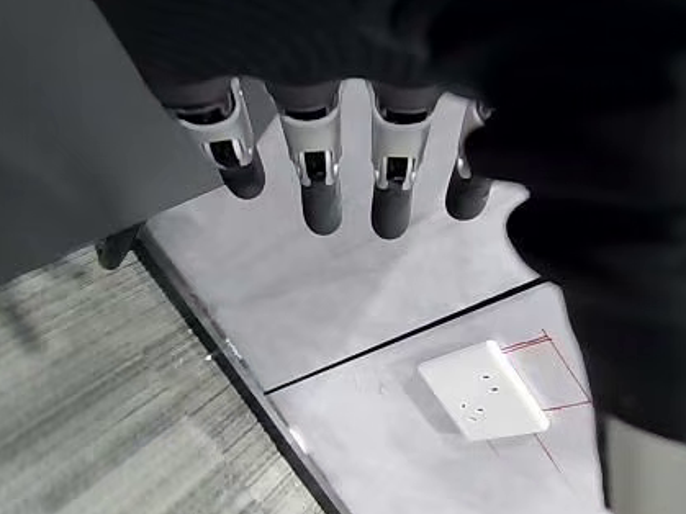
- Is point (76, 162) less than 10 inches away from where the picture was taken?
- Yes.
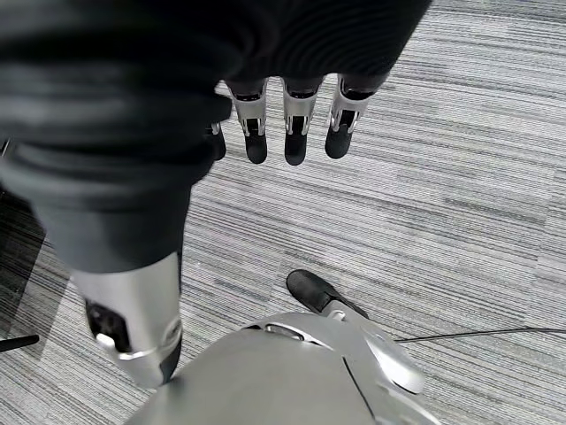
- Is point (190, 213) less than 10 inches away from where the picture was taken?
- No.
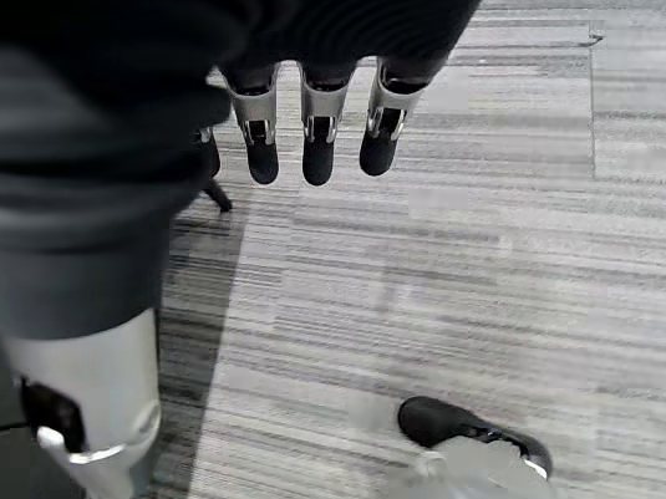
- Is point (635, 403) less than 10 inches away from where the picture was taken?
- No.
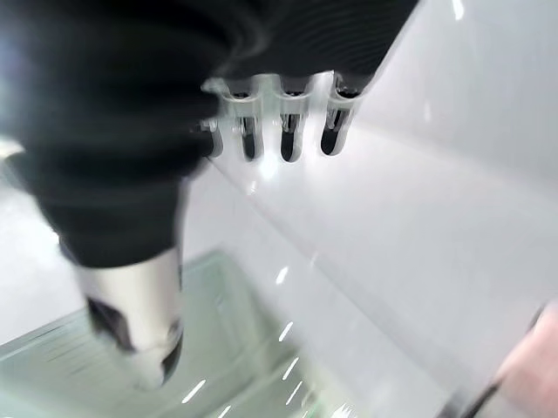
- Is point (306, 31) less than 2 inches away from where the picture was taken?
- No.
